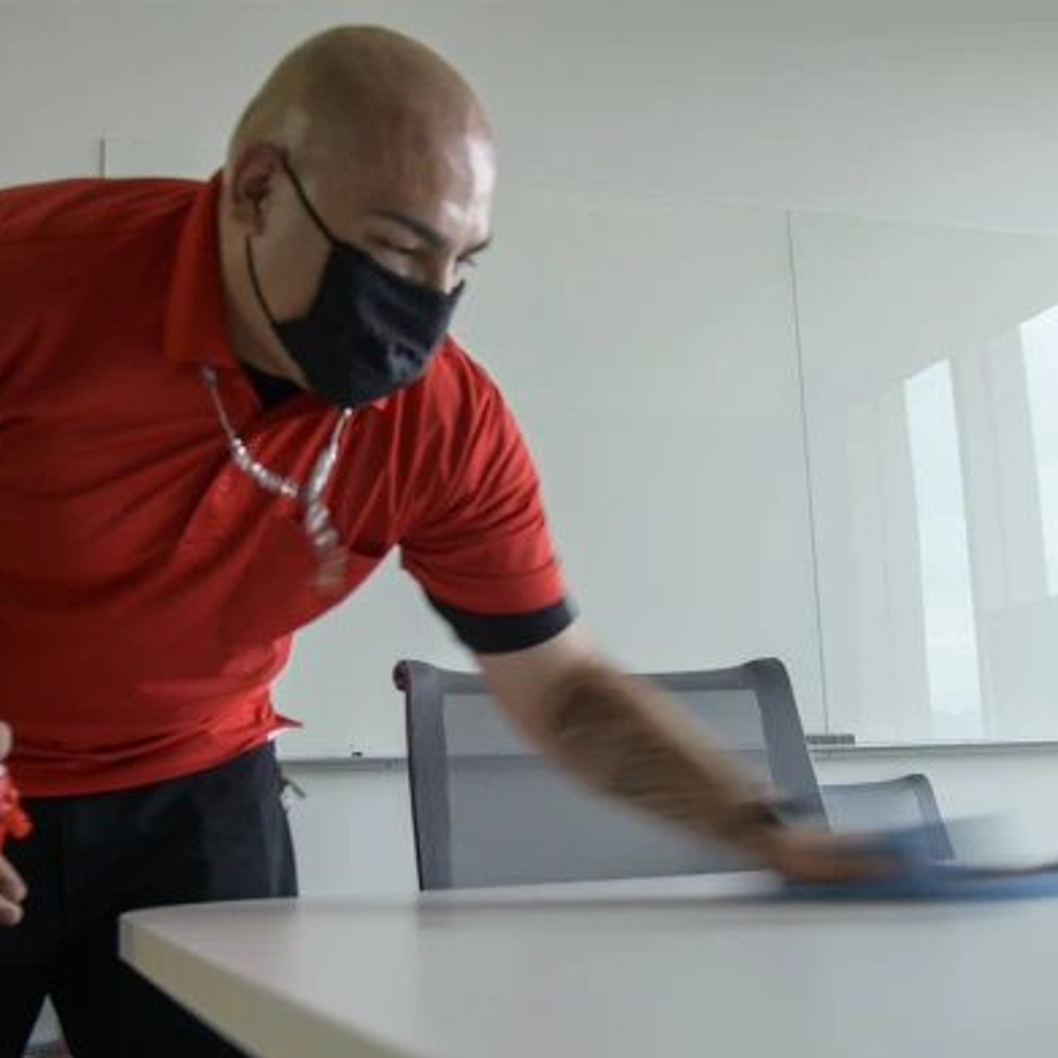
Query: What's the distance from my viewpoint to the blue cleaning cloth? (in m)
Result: 1.40 metres
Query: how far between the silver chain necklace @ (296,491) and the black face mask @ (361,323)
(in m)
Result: 0.17 metres
